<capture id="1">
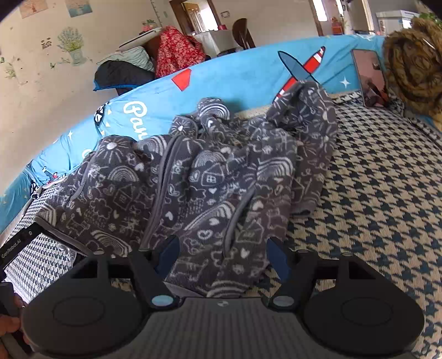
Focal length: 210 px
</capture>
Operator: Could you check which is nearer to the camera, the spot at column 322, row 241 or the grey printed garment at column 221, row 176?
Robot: spot at column 322, row 241
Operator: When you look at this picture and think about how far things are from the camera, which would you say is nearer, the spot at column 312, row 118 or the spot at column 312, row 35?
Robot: spot at column 312, row 118
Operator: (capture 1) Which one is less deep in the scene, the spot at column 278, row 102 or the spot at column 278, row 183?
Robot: spot at column 278, row 183
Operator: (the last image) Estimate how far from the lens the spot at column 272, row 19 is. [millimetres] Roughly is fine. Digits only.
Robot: 2626
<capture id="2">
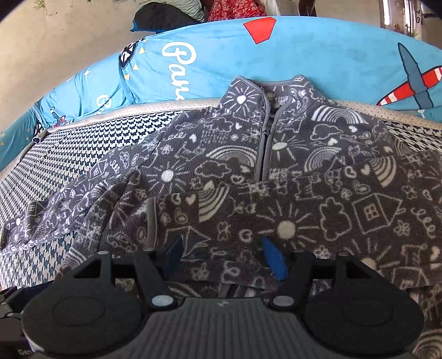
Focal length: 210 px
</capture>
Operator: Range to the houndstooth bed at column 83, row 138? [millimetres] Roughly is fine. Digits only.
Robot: 450
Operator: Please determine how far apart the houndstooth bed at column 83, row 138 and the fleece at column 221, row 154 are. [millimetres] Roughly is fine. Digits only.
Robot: 434
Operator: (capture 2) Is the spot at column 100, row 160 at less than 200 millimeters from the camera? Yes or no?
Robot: no
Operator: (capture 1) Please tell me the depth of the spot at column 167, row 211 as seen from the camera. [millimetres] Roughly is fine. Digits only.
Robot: 281
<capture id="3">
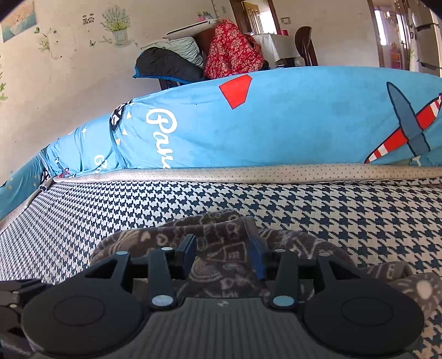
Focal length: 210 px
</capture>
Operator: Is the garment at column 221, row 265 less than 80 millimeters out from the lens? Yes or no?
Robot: no
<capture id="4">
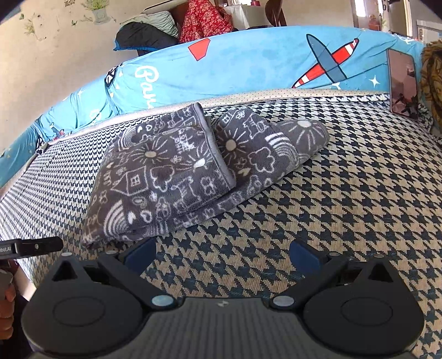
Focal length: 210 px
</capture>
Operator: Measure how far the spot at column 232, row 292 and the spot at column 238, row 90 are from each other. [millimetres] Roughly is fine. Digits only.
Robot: 438
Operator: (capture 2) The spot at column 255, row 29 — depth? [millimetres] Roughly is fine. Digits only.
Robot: 281
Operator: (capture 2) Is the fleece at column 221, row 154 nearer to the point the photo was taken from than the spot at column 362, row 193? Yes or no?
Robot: no
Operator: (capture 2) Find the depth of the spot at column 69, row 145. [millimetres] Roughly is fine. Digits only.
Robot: 455
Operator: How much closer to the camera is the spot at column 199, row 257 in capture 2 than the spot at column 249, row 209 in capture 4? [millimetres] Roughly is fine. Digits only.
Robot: 82
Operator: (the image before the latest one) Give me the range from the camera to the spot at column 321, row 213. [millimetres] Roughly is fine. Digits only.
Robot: 243
